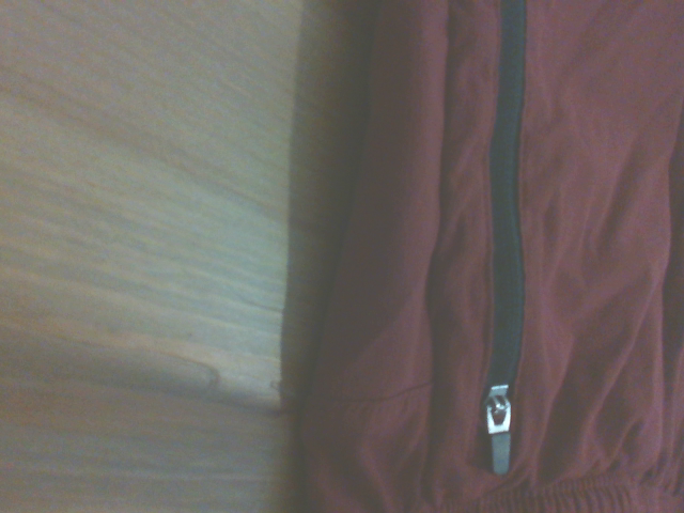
What distance separates the dark zipper near [507, 214] from the camera in meters?
roughly 0.15 m
Is the spot at [314, 222] at a shallower depth than the spot at [61, 148]? (yes/no)
no
How far from the spot at [615, 18] is the spot at [407, 281] in meters?
roughly 0.11 m
Work out how far the spot at [338, 456] is from the camera's viewpoint. Report lengths in meters.
roughly 0.13 m
Taking depth into account, what's the distance between the dark zipper near [507, 214] and the spot at [61, 148] in meters?
roughly 0.09 m
